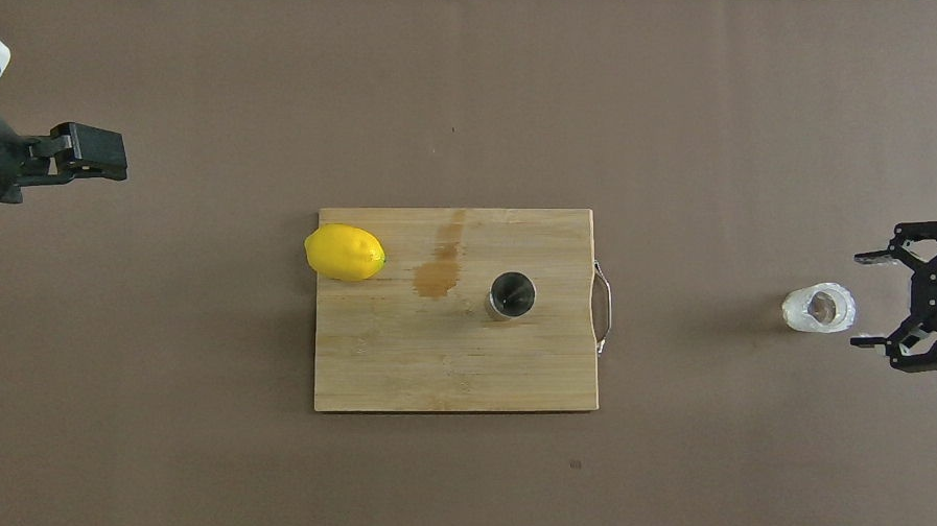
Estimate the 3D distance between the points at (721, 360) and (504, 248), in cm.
29.7
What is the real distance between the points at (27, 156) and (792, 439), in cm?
83.7
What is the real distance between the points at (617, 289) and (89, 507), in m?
0.673
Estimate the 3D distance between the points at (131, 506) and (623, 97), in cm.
77.6
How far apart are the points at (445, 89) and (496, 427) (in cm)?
42.9
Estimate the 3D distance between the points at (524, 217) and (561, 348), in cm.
16.3
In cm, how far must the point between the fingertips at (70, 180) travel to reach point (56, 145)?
11.4
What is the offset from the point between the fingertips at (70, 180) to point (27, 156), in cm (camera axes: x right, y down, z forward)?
2.9, -0.4, -11.1
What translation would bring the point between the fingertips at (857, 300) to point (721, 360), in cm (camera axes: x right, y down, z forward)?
-11.3, 7.8, 9.1
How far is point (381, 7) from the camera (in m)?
0.928
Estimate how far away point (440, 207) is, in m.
0.880
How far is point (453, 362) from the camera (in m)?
0.848
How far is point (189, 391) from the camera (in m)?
0.855
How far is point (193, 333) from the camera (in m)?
0.862
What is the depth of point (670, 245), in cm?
89.1
